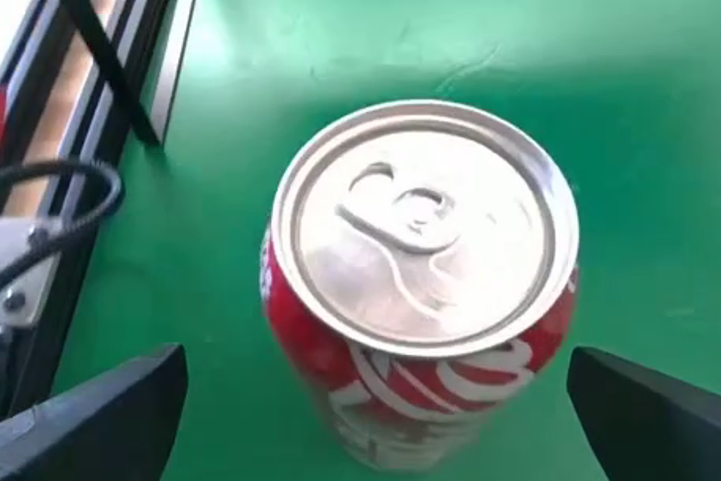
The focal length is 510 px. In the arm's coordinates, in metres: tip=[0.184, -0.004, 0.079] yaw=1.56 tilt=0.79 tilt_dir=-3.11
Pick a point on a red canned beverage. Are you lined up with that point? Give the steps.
Red canned beverage: pixel (420, 289)
Where the gripper would land if lowered vertically: (380, 367)
Offset right in the image ≈ 0.007 m
Offset up in the image ≈ 0.006 m
Image right, in the arm's axes = (cos(yaw), sin(yaw)) = (cos(1.56), sin(1.56)) = (0.011, 1.000)
Image up, in the arm's axes = (-sin(yaw), cos(yaw)) = (-1.000, 0.011)
Move = offset right · image right + offset up · image up = 0.007 · (0.011, 1.000) + 0.006 · (-1.000, 0.011) = (-0.006, 0.007) m
New position = tip + move = (0.184, -0.004) + (-0.006, 0.007) = (0.178, 0.003) m
Length of the move = √((-0.006)² + 0.007²) = 0.009 m
Lined up (within 0.02 m)? 0.009 < 0.02, so yes
